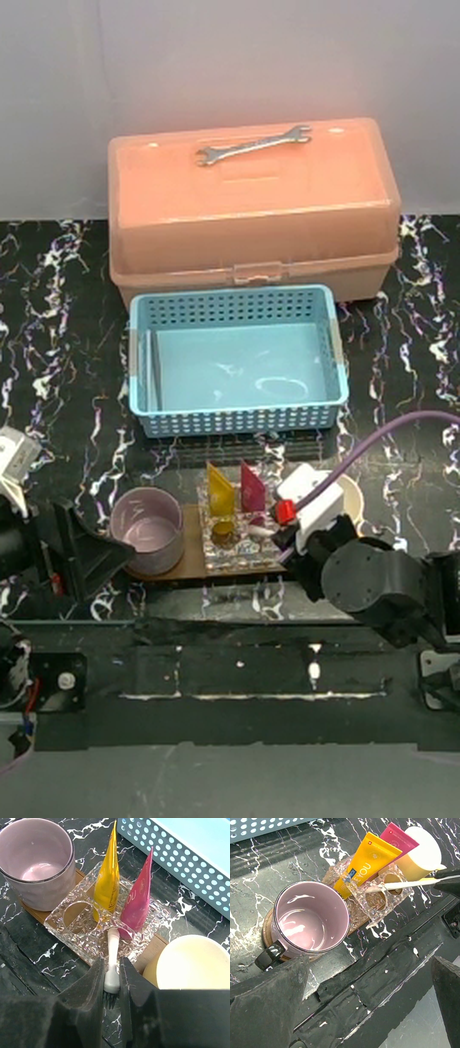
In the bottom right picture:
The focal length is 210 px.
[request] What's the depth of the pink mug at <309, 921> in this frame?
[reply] Depth: 32cm.
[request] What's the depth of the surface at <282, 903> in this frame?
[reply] Depth: 26cm.
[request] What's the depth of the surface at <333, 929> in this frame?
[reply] Depth: 29cm.
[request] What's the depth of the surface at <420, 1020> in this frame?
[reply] Depth: 40cm.
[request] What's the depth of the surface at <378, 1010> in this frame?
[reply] Depth: 37cm.
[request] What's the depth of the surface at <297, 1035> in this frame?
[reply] Depth: 32cm.
